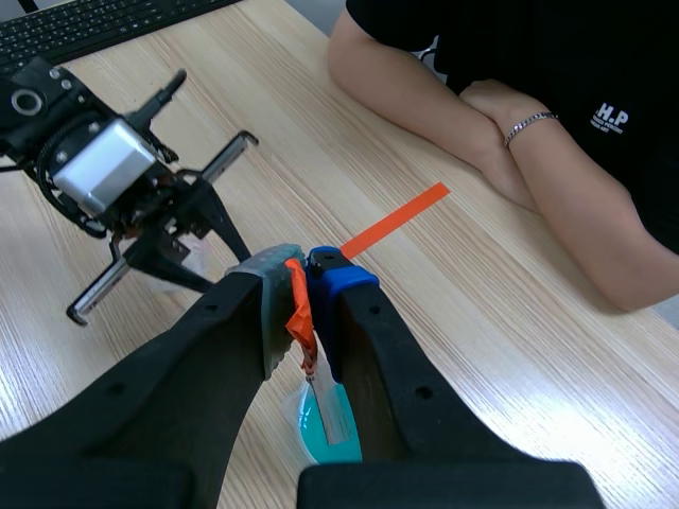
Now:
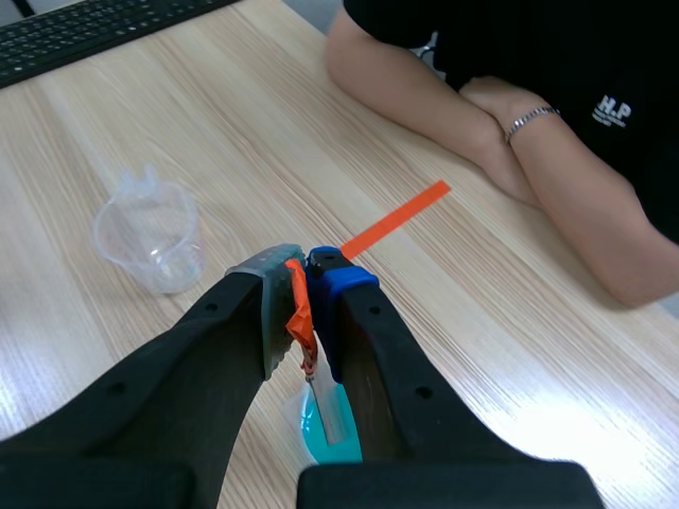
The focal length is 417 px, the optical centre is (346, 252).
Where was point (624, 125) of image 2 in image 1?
[621, 132]
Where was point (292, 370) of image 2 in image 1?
[291, 369]
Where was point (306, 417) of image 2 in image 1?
[304, 414]
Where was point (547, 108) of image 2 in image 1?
[547, 113]
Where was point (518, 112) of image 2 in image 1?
[517, 117]
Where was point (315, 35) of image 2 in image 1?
[318, 36]
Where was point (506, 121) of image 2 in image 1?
[506, 125]
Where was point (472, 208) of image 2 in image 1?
[471, 211]
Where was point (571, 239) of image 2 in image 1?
[567, 243]
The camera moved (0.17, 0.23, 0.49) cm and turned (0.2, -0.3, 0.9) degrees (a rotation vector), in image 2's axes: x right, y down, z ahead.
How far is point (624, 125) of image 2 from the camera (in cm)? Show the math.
Match in image 1: (621, 132)
Lens distortion: small
Corrected for the turn = (621, 132) rotated by (-0.2, 0.3, -0.9) degrees = (622, 129)
Shift in y = 129 - 125 = 4 px, too small to triangulate
Depth: about 42.1 cm
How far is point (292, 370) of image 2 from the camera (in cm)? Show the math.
Match in image 1: (291, 369)
Lens distortion: small
Corrected for the turn = (291, 369) rotated by (-0.2, 0.3, -0.9) degrees = (295, 371)
Shift in x = 295 - 292 = 3 px, too small to triangulate
Depth: about 40.5 cm
